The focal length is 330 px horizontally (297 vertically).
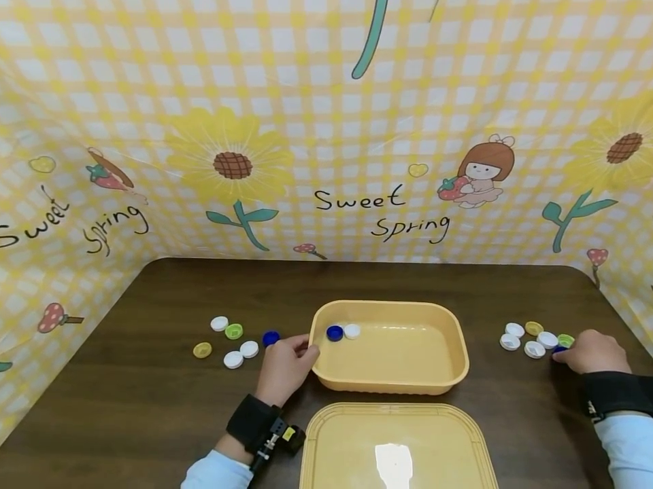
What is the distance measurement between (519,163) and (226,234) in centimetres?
55.9

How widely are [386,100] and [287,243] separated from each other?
37.3cm

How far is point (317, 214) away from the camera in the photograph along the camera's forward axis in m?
0.611

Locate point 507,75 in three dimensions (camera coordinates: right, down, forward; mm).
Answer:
(243, -253, 432)

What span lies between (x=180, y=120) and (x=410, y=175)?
0.352 meters

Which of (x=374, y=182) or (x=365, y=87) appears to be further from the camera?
(x=374, y=182)

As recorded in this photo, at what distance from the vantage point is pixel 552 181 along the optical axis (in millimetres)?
551

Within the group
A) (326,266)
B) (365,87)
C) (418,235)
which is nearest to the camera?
(365,87)

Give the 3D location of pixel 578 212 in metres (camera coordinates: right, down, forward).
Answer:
(0.485, -0.069, 0.610)

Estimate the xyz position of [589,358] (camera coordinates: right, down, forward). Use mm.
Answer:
(365, 177, 440)

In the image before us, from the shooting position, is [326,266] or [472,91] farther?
[326,266]

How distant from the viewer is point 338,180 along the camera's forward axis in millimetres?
547

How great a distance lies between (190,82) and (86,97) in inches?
5.89

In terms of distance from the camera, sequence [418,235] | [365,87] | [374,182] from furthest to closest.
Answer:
[418,235] → [374,182] → [365,87]

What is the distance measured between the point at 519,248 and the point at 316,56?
1.894 feet

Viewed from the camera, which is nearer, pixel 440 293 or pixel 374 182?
pixel 374 182

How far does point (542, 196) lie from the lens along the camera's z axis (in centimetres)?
58.0

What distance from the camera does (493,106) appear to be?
466 millimetres

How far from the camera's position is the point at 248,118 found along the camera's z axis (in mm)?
455

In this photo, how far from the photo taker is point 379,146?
0.507 metres

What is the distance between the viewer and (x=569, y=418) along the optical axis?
1.522ft

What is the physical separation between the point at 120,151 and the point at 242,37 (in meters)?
0.267

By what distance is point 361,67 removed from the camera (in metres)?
0.407
